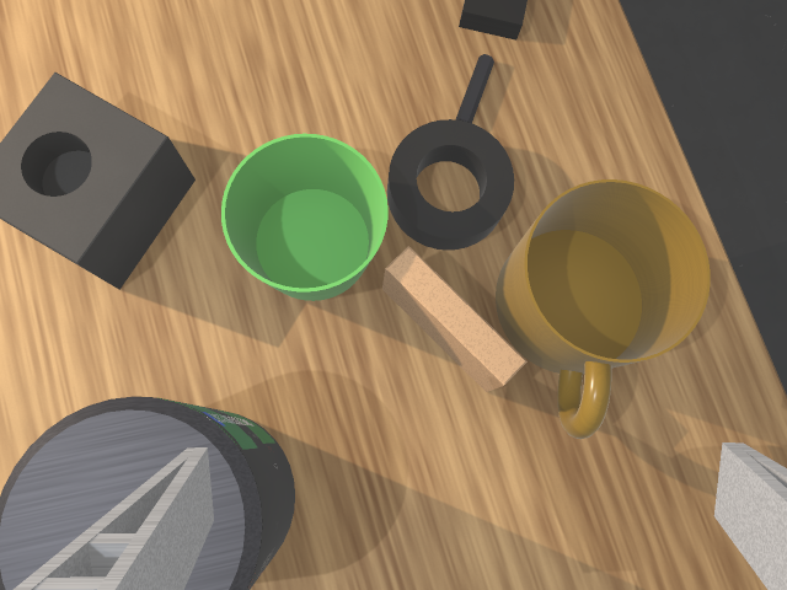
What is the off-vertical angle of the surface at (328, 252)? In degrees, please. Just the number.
90
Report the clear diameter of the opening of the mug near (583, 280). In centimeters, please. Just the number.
7
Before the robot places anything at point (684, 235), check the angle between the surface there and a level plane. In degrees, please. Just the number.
89
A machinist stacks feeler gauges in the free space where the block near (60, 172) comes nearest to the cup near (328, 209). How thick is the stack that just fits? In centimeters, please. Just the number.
3
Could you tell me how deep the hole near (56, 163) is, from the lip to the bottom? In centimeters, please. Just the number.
2
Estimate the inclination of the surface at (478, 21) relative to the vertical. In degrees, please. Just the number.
1
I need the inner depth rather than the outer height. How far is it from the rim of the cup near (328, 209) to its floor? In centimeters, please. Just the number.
4
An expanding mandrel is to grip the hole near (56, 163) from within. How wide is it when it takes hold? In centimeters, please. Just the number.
3
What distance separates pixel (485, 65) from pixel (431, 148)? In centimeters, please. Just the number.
6
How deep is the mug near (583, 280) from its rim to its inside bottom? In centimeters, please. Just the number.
6
